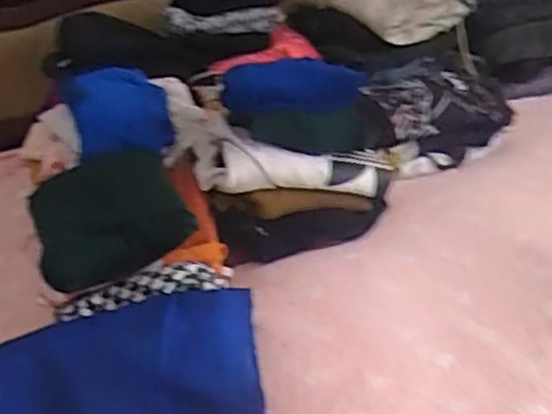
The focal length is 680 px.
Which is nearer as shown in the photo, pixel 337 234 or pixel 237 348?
pixel 237 348

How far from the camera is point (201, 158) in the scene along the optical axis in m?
0.999

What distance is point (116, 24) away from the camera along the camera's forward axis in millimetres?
1361

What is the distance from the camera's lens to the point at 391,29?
120.6 centimetres

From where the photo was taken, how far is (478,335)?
78.7cm

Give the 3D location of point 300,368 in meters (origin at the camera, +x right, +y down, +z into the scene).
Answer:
(0.029, 0.185, 0.792)

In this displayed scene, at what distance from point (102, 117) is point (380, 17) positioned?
513 mm

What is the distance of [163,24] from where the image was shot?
1.322 m

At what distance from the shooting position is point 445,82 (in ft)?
3.934

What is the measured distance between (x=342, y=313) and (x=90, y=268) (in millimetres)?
321

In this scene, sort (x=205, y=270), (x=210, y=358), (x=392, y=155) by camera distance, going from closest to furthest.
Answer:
(x=210, y=358), (x=205, y=270), (x=392, y=155)

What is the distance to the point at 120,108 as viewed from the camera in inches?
42.10

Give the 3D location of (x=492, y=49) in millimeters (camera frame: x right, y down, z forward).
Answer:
(430, -313, 1328)

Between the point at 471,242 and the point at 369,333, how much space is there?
0.682 feet

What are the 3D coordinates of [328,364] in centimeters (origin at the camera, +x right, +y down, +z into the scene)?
(6.0, 18.0, 78.8)

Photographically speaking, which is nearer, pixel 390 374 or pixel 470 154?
pixel 390 374

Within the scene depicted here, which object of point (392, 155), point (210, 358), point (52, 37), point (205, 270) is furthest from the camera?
point (52, 37)

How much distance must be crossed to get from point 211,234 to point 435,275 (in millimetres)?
307

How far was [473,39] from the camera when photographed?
1.314 metres

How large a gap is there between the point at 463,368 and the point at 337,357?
0.467ft

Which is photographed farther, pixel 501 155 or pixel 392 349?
pixel 501 155

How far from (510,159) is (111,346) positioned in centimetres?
70.1

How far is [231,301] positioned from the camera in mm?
820
